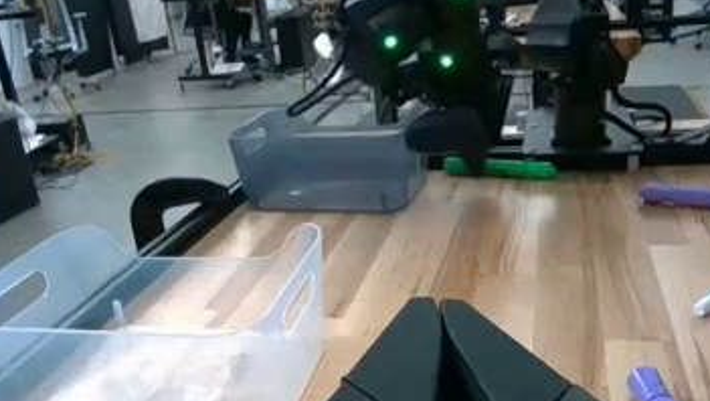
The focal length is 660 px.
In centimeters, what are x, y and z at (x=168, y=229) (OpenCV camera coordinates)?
(-17.5, 2.8, 62.9)

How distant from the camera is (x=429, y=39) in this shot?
0.581 metres

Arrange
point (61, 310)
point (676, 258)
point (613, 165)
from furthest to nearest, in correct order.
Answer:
point (613, 165) > point (676, 258) > point (61, 310)

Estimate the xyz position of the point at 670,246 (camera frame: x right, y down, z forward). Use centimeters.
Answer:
(26.0, 3.8, 52.5)

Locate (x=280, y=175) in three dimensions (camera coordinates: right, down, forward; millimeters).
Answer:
(-73, -24, 650)

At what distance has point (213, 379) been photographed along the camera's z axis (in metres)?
0.342

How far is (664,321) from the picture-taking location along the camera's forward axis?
1.395ft

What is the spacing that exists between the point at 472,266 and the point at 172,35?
5183 mm

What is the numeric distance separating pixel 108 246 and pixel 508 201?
1.238ft

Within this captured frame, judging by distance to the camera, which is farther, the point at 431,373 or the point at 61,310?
the point at 61,310

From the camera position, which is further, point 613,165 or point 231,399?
point 613,165

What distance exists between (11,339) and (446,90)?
0.411 meters

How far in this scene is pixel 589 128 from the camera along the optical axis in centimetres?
71.0

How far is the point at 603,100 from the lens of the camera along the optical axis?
0.706 meters

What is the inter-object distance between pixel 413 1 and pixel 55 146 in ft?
11.881

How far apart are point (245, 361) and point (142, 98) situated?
17.176 ft

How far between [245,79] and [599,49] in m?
4.785

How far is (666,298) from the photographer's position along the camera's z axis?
44.9cm

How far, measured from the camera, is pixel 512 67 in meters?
0.690

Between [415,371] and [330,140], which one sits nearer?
[415,371]

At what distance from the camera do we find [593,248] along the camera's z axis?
1.764 feet

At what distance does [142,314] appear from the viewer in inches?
20.19

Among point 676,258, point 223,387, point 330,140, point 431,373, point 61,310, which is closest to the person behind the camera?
point 431,373
